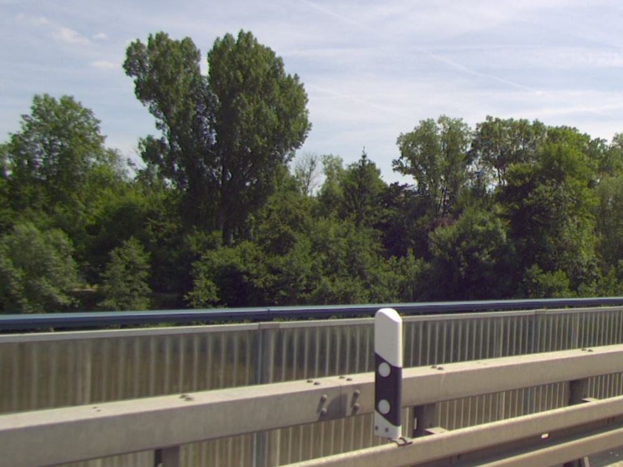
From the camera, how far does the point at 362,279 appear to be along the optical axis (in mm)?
69526

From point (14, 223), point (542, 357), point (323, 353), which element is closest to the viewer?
point (542, 357)

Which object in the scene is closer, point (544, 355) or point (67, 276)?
point (544, 355)

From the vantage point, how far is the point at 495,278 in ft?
193

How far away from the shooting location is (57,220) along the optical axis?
274ft

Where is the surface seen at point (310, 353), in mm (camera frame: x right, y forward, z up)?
(17, 65521, -11557)

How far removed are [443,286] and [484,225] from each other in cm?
838

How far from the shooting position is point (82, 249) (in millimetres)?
83131

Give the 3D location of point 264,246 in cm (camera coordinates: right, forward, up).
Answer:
(-497, 7432, -145)

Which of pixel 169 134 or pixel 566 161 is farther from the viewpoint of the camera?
pixel 169 134

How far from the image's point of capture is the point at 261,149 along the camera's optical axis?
269 feet

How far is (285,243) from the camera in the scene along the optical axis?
7474 centimetres

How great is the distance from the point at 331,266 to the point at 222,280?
12.0m

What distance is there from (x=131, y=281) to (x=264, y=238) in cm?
1490

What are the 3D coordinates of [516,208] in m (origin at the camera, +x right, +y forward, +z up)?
(19.44, 60.33, 2.34)

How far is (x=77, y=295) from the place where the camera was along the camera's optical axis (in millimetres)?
78345

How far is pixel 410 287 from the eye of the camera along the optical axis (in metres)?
66.0

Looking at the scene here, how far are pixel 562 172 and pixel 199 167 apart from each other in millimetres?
43852

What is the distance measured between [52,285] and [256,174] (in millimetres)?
25317

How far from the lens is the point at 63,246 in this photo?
7604 cm

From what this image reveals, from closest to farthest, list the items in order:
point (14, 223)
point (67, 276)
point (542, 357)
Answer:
point (542, 357) < point (67, 276) < point (14, 223)

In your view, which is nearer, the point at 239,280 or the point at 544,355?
the point at 544,355

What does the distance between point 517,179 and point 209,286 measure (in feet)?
111
